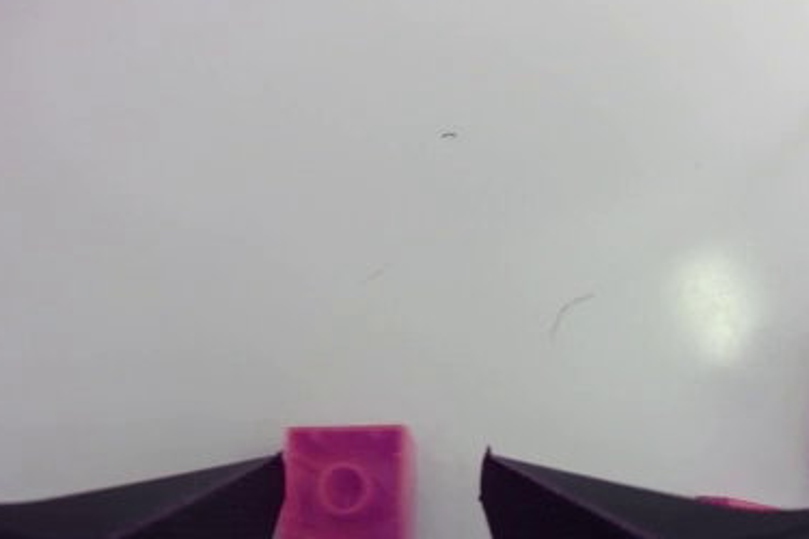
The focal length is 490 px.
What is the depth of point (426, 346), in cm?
15.2
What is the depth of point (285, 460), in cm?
12.2
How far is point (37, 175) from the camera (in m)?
0.184
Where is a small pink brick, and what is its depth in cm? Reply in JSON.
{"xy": [350, 462], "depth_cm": 12.0}
